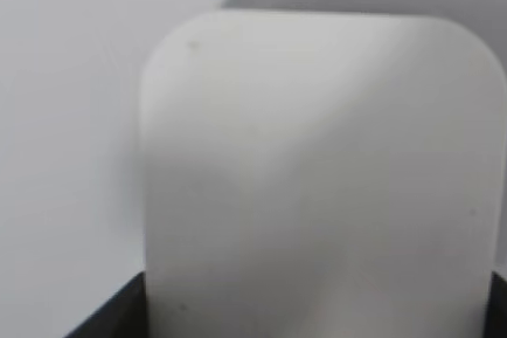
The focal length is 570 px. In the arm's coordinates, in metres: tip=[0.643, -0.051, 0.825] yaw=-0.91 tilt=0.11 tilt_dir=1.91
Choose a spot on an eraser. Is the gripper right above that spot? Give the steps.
Eraser: pixel (321, 219)
Spot straight below the gripper: (311, 306)
Gap right in the image ≈ 0.002 m
Gap up in the image ≈ 0.027 m
Image right, in the arm's axes = (cos(yaw), sin(yaw)) = (cos(-0.91), sin(-0.91)) = (0.614, -0.790)
Image up, in the arm's axes = (-sin(yaw), cos(yaw)) = (0.790, 0.614)
Move = gap right × image right + gap up × image up = 0.002 × (0.614, -0.790) + 0.027 × (0.790, 0.614) = (0.023, 0.015) m
New position = tip + move = (0.643, -0.051) + (0.023, 0.015) = (0.666, -0.036) m
Distance to move = √(0.023² + 0.015²) = 0.027 m
Lined up (within 0.02 m)? 0.027 ≥ 0.02, so no
